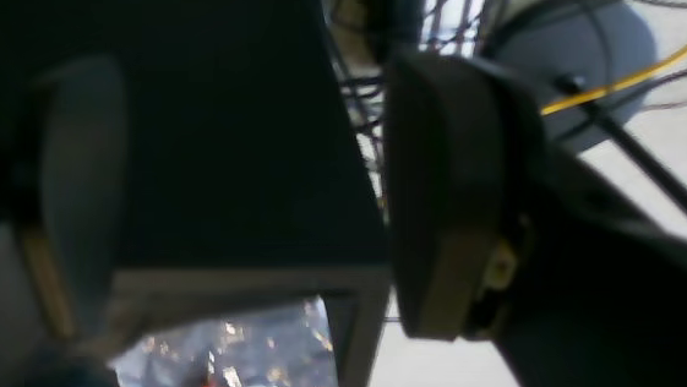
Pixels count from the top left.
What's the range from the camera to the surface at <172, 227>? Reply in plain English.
The surface at <172, 227> sits 28.5cm from the camera.
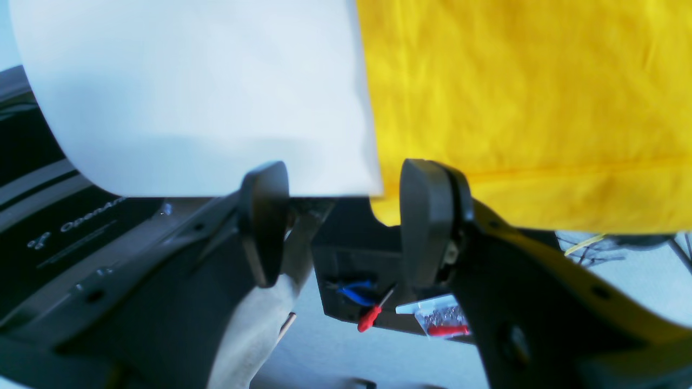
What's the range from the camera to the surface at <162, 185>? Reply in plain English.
The surface at <162, 185> sits 26.2cm from the camera.
